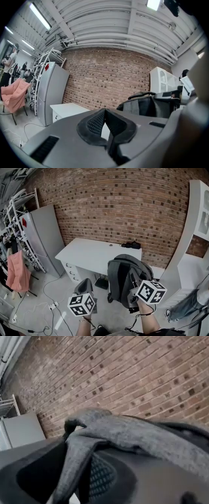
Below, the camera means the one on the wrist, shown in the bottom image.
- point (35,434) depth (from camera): 140.3 cm
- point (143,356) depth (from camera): 79.2 cm
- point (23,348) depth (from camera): 125.2 cm
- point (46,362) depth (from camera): 115.3 cm
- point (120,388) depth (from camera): 95.1 cm
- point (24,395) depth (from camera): 158.9 cm
